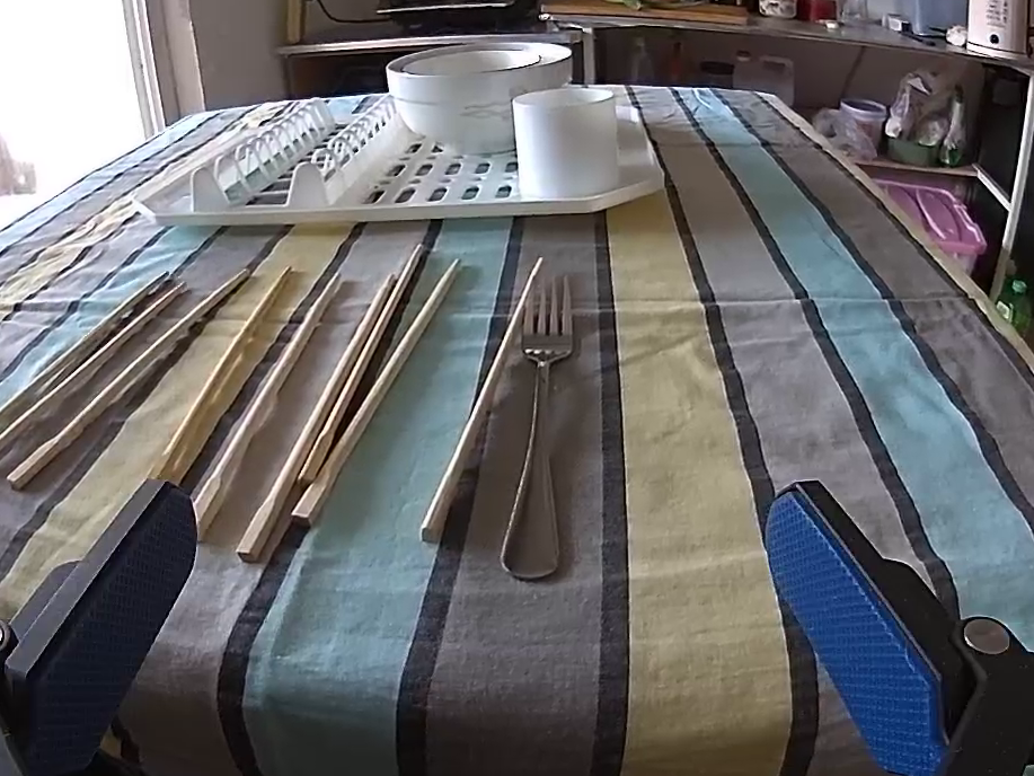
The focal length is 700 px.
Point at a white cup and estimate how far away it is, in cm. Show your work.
Pixel: (565, 129)
Edge pixels: (517, 146), (617, 138)
Apparent size = sqrt((617 - 517)**2 + (146 - 138)**2) = 100 px
Actual size ~ 6.4 cm
Depth = focal length * actual size / apparent size = 700 * 6.4 / 100 = 44.8 cm
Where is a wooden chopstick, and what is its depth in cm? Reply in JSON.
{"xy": [151, 358], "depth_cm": 31.2}
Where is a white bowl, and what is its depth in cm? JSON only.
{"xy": [452, 94], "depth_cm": 50.2}
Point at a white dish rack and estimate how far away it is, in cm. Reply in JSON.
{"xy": [301, 169], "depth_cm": 45.1}
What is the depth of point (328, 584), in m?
0.192
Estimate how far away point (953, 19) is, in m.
1.228
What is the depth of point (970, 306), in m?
0.303
